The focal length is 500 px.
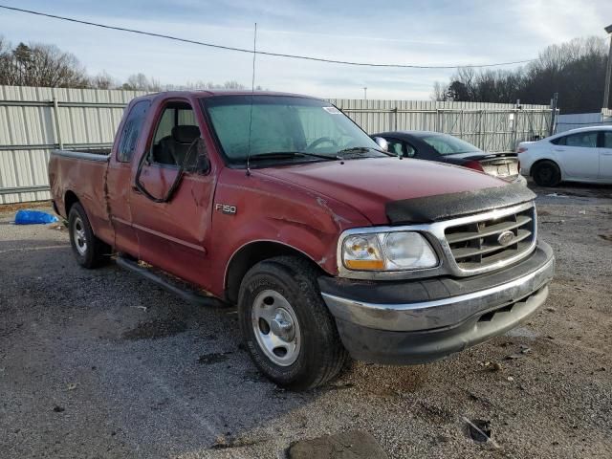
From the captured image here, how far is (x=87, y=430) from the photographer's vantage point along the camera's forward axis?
2834 mm

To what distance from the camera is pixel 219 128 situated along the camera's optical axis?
3.77 m

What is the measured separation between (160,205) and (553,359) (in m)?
3.26

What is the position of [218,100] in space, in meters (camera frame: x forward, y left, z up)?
(4.00, 0.71, 1.04)

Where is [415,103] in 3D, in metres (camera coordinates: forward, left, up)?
(19.36, -4.28, 4.91)

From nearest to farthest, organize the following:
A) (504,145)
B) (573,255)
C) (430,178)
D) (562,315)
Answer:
(430,178), (562,315), (573,255), (504,145)

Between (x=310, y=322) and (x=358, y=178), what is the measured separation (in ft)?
3.13

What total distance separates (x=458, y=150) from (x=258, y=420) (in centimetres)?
748

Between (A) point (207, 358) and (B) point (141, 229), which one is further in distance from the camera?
(B) point (141, 229)

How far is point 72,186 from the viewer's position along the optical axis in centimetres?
602

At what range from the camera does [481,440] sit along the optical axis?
8.84 ft

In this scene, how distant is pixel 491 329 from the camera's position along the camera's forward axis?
283 cm

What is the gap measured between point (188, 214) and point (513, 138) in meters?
23.4

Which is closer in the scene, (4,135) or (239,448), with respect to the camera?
(239,448)

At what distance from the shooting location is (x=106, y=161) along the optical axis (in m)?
5.10

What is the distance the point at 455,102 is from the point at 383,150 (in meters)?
18.8

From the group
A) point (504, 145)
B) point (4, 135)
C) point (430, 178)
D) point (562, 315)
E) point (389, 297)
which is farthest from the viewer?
point (504, 145)

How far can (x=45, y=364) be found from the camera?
3.68 metres

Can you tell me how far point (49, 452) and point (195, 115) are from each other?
2.49 m

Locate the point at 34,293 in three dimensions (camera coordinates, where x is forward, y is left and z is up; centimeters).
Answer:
(532, 291, -68)

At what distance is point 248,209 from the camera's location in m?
3.23

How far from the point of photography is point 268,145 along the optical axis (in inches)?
149

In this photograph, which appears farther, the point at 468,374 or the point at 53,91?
the point at 53,91
